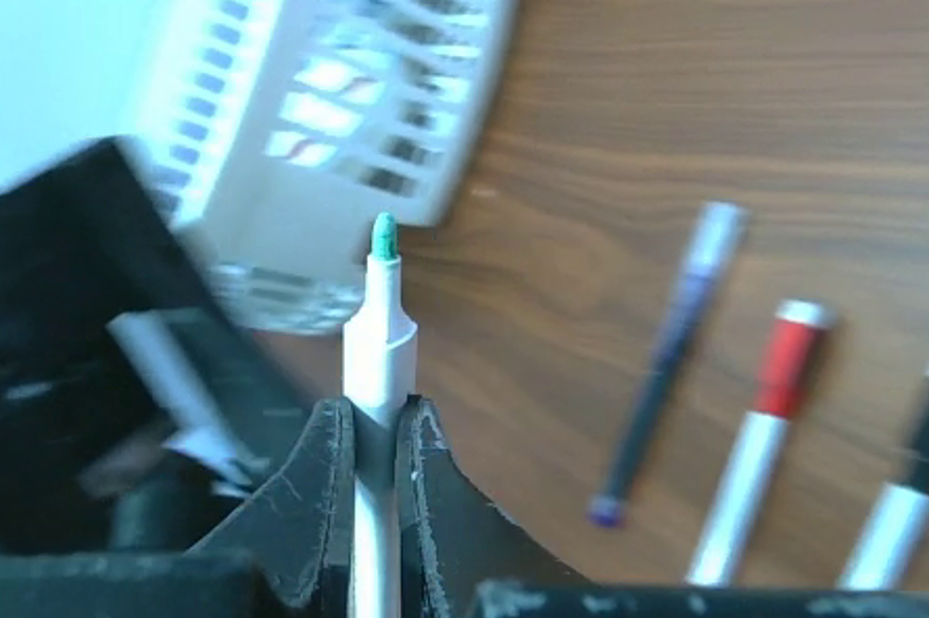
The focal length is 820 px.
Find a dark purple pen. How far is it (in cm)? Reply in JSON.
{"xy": [662, 360], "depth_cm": 33.3}
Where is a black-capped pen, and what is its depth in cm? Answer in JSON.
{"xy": [917, 464], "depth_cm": 23.7}
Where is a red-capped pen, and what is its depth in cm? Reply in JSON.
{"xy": [756, 454], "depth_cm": 28.5}
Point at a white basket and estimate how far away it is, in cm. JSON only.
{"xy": [328, 57], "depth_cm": 44.5}
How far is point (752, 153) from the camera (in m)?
0.33
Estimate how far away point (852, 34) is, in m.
0.30
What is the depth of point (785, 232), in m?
0.31
